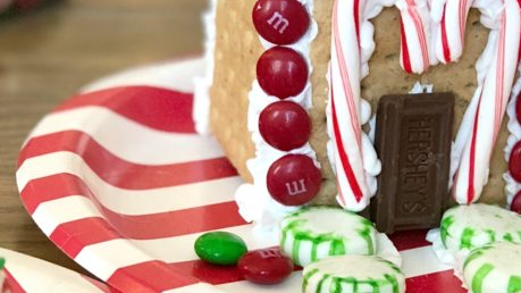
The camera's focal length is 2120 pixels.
<question>What's the camera depth reading for the chocolate candy piece @ 412,160? In mm, please. No need to be exact.</question>
<answer>about 538 millimetres</answer>
<question>Camera-to-candy cane @ 354,66 range? In mm, please. No need to be exact.</question>
<answer>about 522 millimetres</answer>
<question>Distance of the gingerbread house @ 381,0 from the lens? In mm, please. No need to be exact.</question>
<answer>about 518 millimetres</answer>
<question>Camera-to-surface at 270,158 range? In mm, please. No need to be exact.</question>
<answer>about 533 millimetres</answer>
<question>Judging from the image, how far is the chocolate candy piece @ 412,160 from the candy cane @ 354,66? In mm, please. No need to be exact.</question>
<answer>about 31 millimetres</answer>
<question>How much distance separates the camera from the surface at 333,232? In mm, please. No need to be exact.</question>
<answer>about 518 millimetres</answer>
<question>How distant is the gingerbread house @ 381,0 from the surface at 413,287? In mm, please. No need to be exact.</question>
<answer>about 70 millimetres</answer>
